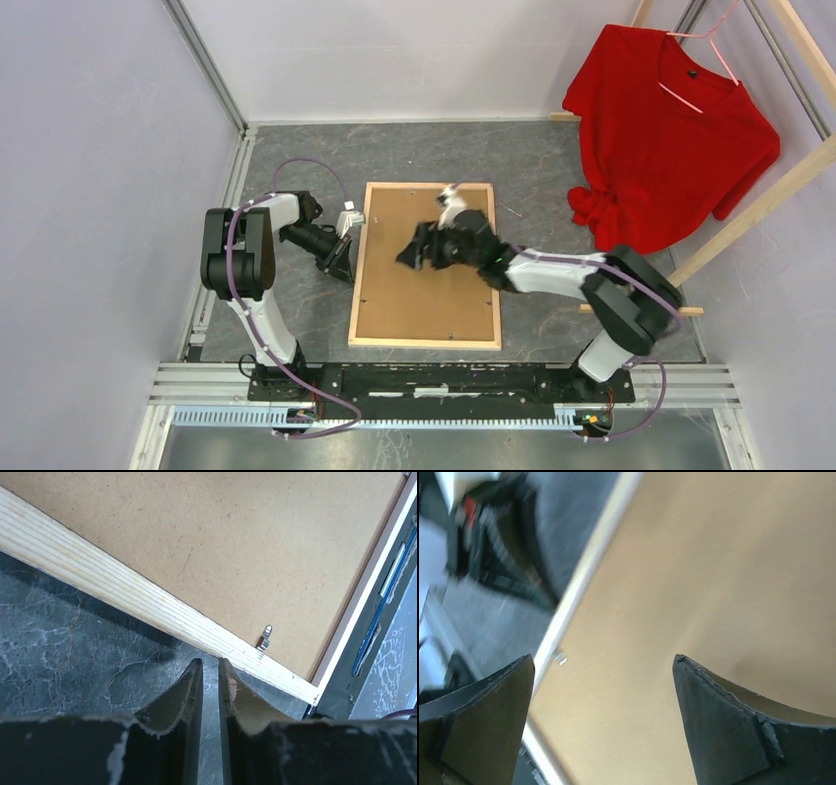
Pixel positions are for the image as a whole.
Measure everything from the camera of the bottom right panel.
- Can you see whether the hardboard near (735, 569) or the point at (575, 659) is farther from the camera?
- The point at (575, 659) is further.
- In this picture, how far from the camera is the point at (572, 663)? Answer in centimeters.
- The depth is 27.9 centimeters.
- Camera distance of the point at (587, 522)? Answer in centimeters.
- About 29.5 centimeters from the camera.
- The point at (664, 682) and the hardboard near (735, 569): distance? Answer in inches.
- Best guess: 3.8 inches.
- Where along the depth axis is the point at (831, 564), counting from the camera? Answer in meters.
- Depth: 0.170 meters.
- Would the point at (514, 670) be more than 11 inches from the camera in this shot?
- no
